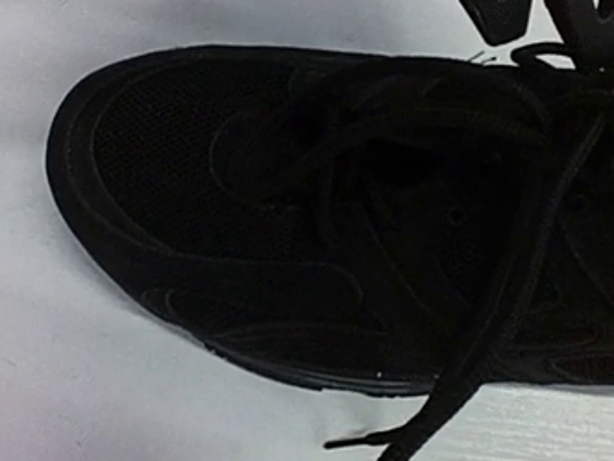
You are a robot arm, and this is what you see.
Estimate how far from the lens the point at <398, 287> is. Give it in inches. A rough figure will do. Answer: 6
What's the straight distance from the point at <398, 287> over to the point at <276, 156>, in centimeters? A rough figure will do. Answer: 5
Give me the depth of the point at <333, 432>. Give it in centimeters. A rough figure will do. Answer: 21
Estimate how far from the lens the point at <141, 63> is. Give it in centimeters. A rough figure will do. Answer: 18
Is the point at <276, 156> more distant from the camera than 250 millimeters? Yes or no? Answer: no
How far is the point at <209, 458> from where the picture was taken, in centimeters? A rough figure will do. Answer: 21
